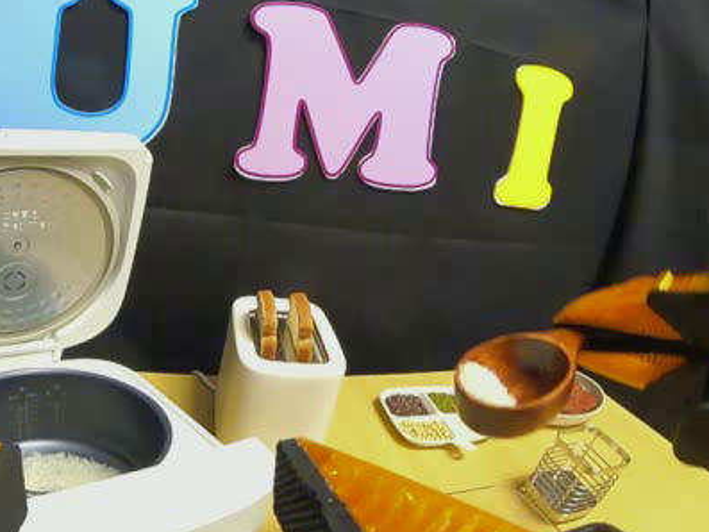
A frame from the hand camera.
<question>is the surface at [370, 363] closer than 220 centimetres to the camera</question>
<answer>Yes</answer>
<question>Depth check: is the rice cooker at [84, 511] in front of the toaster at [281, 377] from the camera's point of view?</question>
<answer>Yes</answer>
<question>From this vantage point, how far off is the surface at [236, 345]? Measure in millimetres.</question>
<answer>Maybe 639 millimetres.</answer>
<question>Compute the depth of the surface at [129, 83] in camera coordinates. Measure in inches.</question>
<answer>Its depth is about 27.4 inches.</answer>
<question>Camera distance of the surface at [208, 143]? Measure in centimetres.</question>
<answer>The surface at [208, 143] sits about 77.6 centimetres away.</answer>
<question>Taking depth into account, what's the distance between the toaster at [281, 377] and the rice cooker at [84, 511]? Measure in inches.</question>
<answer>Roughly 12.5 inches in a straight line.</answer>
